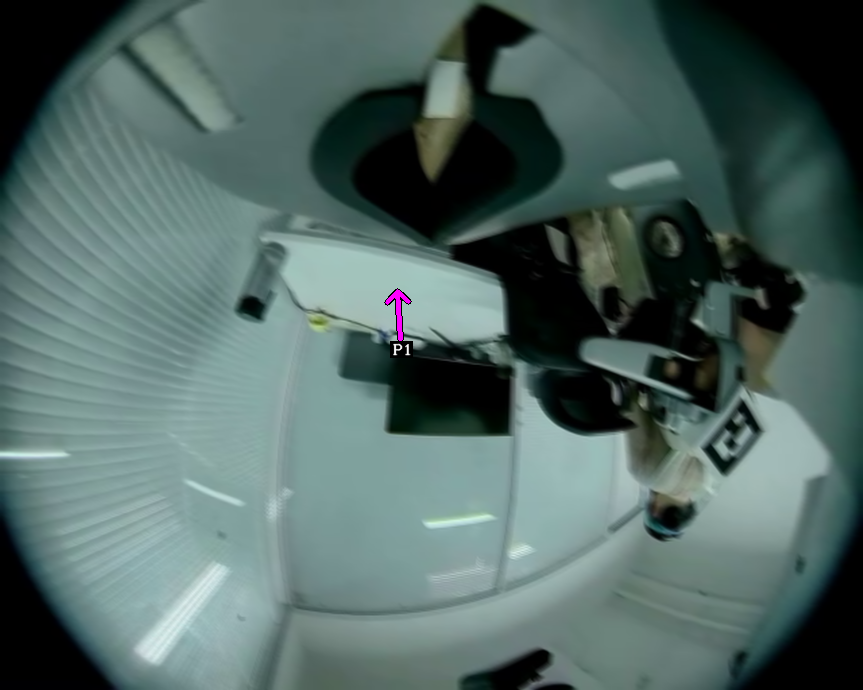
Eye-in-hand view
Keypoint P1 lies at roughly 0.591 m from the camera.
